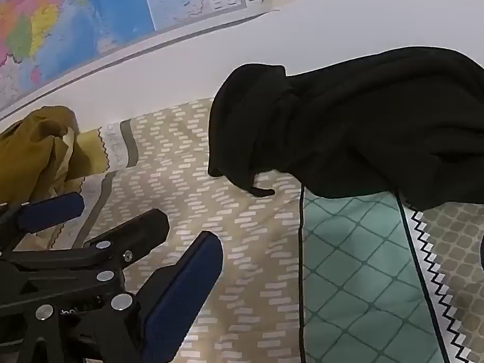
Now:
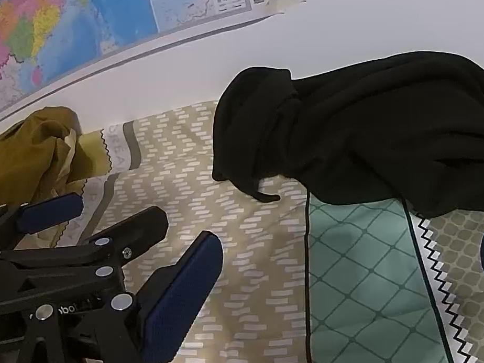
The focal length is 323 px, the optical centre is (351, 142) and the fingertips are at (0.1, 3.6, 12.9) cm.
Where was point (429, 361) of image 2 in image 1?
[422, 352]
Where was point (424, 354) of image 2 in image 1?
[417, 345]
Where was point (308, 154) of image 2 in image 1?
[305, 149]
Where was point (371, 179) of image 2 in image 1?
[369, 174]
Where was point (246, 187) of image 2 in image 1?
[242, 182]
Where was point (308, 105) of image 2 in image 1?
[304, 101]
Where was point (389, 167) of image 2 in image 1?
[387, 162]
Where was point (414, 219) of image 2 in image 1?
[407, 211]
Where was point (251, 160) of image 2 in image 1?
[248, 156]
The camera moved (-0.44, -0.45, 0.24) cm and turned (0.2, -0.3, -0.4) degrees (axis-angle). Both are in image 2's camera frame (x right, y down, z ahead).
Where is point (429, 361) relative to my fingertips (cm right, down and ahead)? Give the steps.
Same point in image 1: (422, 352)
Lens distortion: too large to triangulate
Estimated depth ≈ 15.0 cm
Right of the camera ≈ 4.5 cm
Down from the camera ≈ 12.6 cm
Offset = (right, down, depth) − fingertips = (4.5, 12.6, 15.0) − (0.1, 3.6, 12.9) = (4.4, 9.0, 2.1) cm
Would closing now pinch that exact spot? no
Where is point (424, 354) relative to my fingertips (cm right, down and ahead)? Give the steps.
Same point in image 1: (417, 345)
Lens distortion: too large to triangulate
Estimated depth ≈ 15.4 cm
Right of the camera ≈ 4.3 cm
Down from the camera ≈ 12.3 cm
Offset = (right, down, depth) − fingertips = (4.3, 12.3, 15.4) − (0.1, 3.6, 12.9) = (4.2, 8.7, 2.5) cm
Would closing now pinch that exact spot? no
